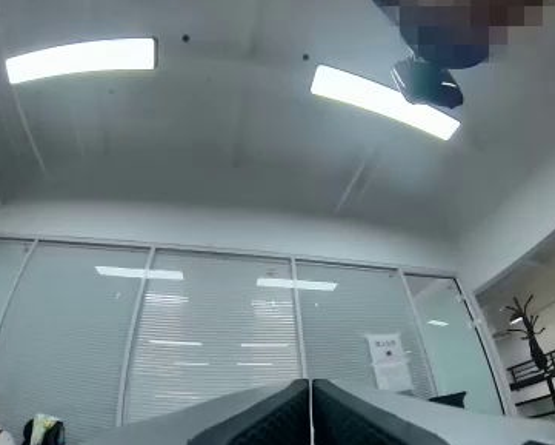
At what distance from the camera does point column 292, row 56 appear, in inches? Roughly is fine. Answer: 74 inches
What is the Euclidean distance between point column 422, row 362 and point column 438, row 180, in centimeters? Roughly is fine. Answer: 226 centimeters
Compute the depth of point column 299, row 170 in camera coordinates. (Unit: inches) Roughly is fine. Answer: 102 inches
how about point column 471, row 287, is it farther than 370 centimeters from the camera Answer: No
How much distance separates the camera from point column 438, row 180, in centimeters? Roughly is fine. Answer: 258 centimeters
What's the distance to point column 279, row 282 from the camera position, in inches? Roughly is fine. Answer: 66 inches
